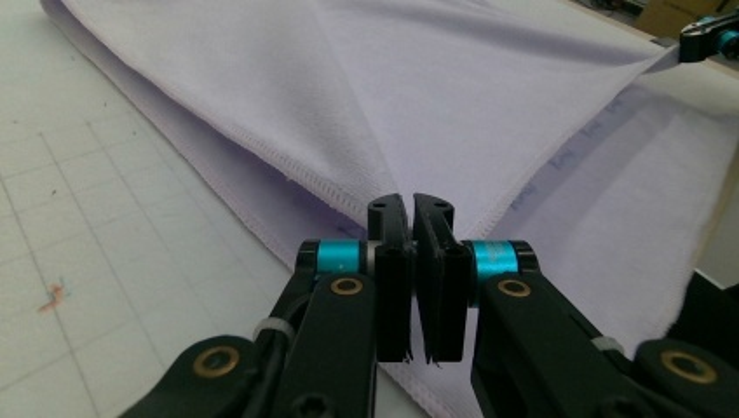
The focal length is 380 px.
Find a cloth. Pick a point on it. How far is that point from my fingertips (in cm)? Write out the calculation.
Where the fingertips would meet: at (401, 234), depth ≈ 11.4 cm
Cloth: at (332, 103), depth ≈ 19.8 cm
Forward = object depth - fingertip depth = 19.8 - 11.4 = 8.4 cm
Right of the fingertips ≈ -2.9 cm
Down from the fingertips ≈ -6.3 cm
Straight-line distance = √(forward² + right² + down²) = √(8.4² + (-2.9)² + (-6.3)²) = 10.9 cm
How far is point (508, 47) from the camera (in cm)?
34.4
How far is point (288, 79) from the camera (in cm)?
21.7
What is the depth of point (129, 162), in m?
0.180
